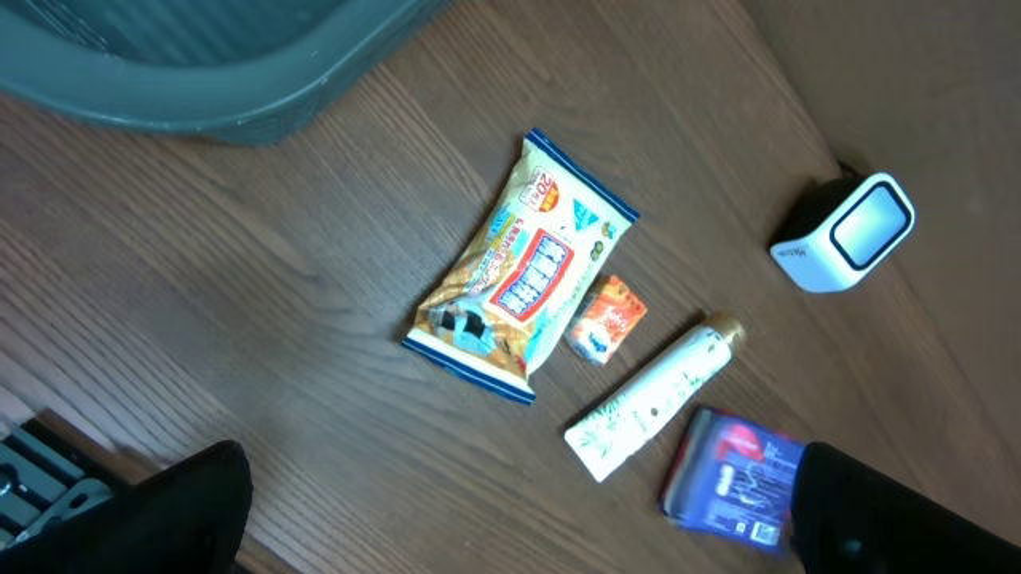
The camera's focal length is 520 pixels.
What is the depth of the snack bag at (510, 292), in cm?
46.8
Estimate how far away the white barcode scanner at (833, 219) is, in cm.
57.3
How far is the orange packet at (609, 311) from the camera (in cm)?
50.7
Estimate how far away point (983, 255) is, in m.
0.60
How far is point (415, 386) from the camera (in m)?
0.46
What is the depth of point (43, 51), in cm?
13.2
